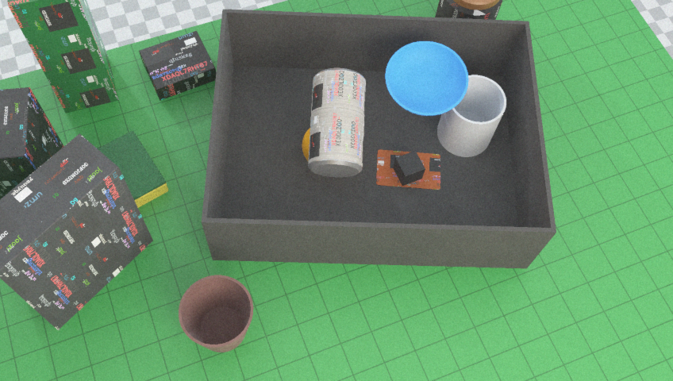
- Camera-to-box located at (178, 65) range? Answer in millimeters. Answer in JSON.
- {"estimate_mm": 1015}
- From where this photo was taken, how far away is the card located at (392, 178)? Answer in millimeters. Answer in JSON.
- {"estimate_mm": 982}
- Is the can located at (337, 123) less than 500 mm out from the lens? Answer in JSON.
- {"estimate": false}
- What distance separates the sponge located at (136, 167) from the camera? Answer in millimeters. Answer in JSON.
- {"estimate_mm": 942}
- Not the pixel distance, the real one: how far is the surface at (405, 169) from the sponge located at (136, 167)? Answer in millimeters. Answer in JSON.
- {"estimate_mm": 348}
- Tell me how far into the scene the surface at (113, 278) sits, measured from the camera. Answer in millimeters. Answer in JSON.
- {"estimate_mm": 906}
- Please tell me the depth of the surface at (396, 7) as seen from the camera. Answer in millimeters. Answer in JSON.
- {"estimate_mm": 1115}
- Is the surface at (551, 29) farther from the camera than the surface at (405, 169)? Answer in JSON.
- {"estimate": true}
